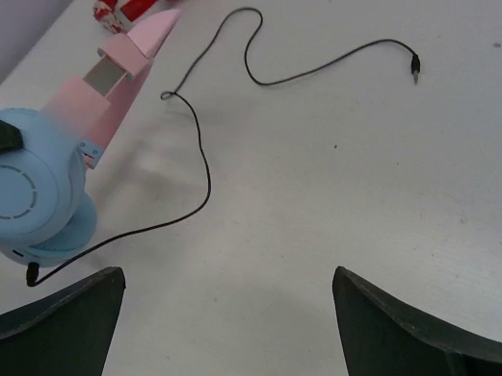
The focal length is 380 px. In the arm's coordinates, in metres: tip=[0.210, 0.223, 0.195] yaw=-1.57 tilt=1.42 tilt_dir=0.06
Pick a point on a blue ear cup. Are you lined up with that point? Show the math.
Blue ear cup: pixel (16, 197)
Going straight down, the gripper lands at: (309, 364)
Error right in the picture ~ -0.140 m
Error up in the picture ~ 0.072 m
Picture right, in the arm's axes = (cos(yaw), sin(yaw)) = (cos(-1.57), sin(-1.57)) = (0.001, -1.000)
Picture up, in the arm's axes = (-sin(yaw), cos(yaw)) = (1.000, 0.001)
Move = error right * picture right + error up * picture up = -0.140 * (0.001, -1.000) + 0.072 * (1.000, 0.001) = (0.072, 0.140) m
New position = tip + move = (0.210, 0.223) + (0.072, 0.140) = (0.282, 0.363) m
Distance to move = sqrt(0.072**2 + 0.140**2) = 0.157 m
Lined up (within 0.02 m)? 0.157 >= 0.02, so no
